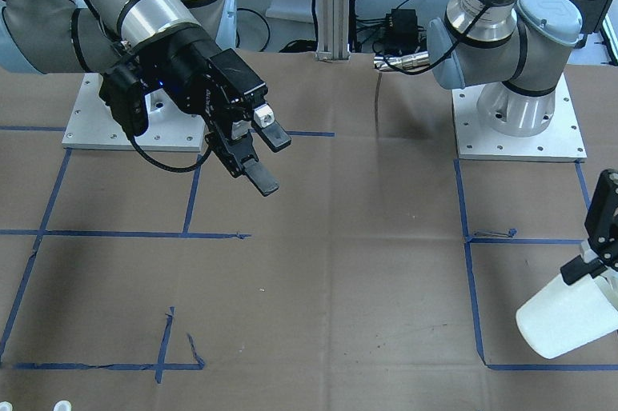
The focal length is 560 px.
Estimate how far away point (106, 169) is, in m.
1.029
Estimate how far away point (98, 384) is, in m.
0.824
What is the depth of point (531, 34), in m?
0.927
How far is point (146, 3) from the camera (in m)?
0.566
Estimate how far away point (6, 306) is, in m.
0.877
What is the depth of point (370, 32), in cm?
228.2
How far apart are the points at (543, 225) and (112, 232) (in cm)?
75.4
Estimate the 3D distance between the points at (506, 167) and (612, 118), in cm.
27.6
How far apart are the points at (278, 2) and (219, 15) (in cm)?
161.2
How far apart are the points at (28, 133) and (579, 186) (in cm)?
104.8
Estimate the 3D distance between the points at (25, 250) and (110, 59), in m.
0.423
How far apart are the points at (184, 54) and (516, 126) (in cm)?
70.8
